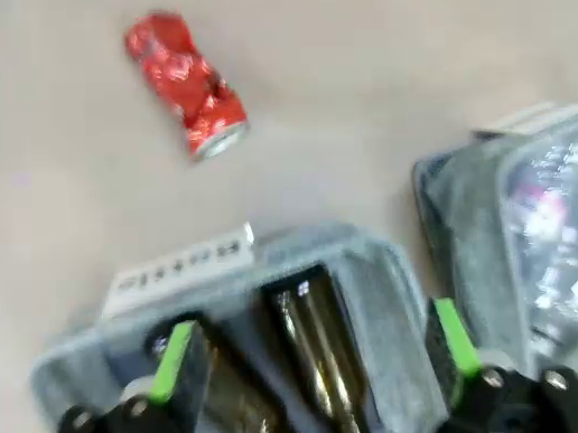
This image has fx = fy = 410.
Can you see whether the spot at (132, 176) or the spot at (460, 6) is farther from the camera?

the spot at (460, 6)

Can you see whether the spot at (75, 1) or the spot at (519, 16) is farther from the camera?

the spot at (519, 16)

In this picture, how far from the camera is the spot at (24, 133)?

30.5 cm

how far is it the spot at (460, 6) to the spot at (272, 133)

26.4 cm

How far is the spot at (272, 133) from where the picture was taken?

34.1 cm

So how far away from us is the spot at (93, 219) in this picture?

31.4 cm

